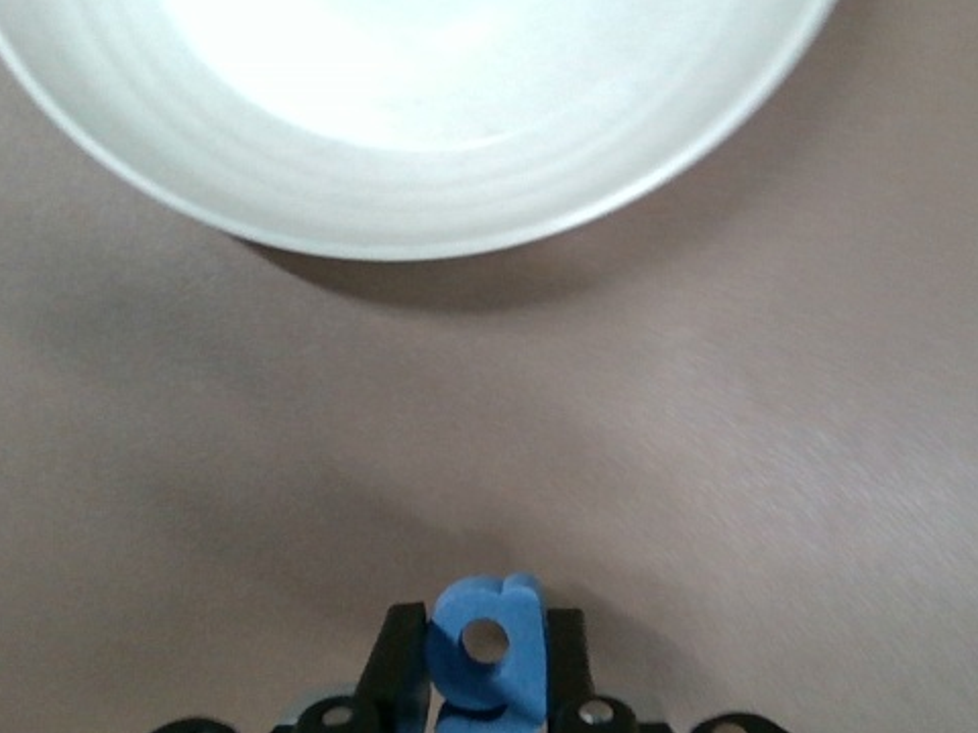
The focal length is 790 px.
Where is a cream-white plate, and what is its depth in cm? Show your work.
Position in the image: (168, 153)
Edges: (7, 64), (793, 64)
Span in pixels = 793 - 7 = 786 px
Actual span ≈ 15.9 cm
Depth = focal length × actual span / span in pixels = 790 × 15.9 / 786 = 16.0 cm
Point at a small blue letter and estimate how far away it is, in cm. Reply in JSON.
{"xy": [490, 666], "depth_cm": 15.5}
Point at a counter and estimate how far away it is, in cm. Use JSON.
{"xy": [942, 396], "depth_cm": 18.1}
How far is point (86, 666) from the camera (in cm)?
18.4
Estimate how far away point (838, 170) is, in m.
0.183
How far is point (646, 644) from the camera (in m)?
0.181
